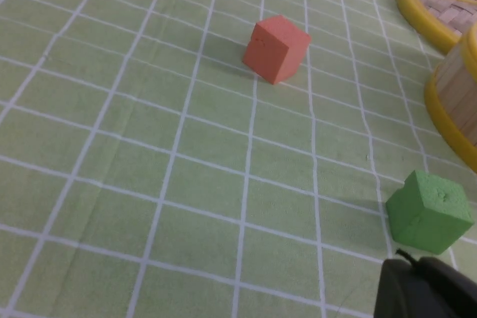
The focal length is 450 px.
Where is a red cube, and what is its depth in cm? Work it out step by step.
Location: (279, 42)
Edge pixels: (257, 74), (293, 23)
Apparent size = √((293 − 257)² + (74 − 23)²) = 62 px
Physical size ≈ 4.9 cm
Depth = focal length × physical size ÷ apparent size = 450 × 4.9 ÷ 62 = 35.6 cm
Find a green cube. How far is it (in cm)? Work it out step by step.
Location: (431, 220)
Edge pixels: (419, 249), (440, 177)
Apparent size = √((440 − 419)² + (249 − 177)²) = 75 px
Physical size ≈ 4.7 cm
Depth = focal length × physical size ÷ apparent size = 450 × 4.7 ÷ 75 = 28.2 cm
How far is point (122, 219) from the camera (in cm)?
23.3
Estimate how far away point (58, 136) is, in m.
0.256
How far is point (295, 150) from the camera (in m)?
0.317
